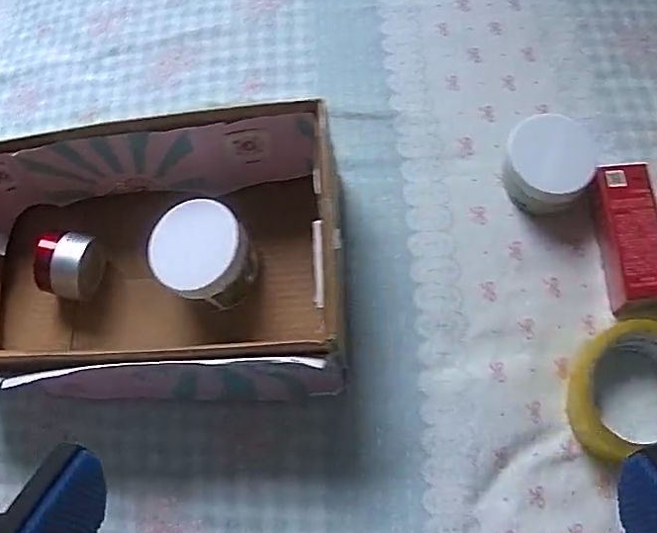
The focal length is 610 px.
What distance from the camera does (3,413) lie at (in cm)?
44.1

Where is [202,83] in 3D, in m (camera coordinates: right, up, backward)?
(-0.113, 0.163, -0.517)

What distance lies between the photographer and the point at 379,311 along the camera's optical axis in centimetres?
43.1

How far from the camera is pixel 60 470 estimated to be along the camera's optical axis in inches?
3.87

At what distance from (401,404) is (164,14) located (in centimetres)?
43.4

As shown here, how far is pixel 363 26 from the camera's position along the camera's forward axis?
20.23 inches

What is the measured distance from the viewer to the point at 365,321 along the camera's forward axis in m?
0.430

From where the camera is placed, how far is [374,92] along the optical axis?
0.489 meters

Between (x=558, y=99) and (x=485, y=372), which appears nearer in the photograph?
(x=485, y=372)

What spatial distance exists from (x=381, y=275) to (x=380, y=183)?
0.074m

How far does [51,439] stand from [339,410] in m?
0.228

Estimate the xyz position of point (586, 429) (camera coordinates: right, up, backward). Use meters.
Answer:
(0.163, -0.103, -0.352)

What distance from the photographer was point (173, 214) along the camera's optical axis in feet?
1.376

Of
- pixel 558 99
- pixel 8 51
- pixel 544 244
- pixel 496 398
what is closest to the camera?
pixel 496 398

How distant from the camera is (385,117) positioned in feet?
1.575

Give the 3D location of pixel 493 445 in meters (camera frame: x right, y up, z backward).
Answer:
(0.110, -0.120, -0.384)

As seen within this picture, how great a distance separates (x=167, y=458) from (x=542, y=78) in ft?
1.386

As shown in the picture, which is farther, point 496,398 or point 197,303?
point 197,303

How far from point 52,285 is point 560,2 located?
500mm

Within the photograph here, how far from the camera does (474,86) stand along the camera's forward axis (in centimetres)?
47.7

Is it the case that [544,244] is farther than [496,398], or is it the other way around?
[544,244]

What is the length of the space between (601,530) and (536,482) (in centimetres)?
5.7

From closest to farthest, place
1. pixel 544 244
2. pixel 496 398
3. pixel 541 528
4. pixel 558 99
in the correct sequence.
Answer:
pixel 541 528 < pixel 496 398 < pixel 544 244 < pixel 558 99
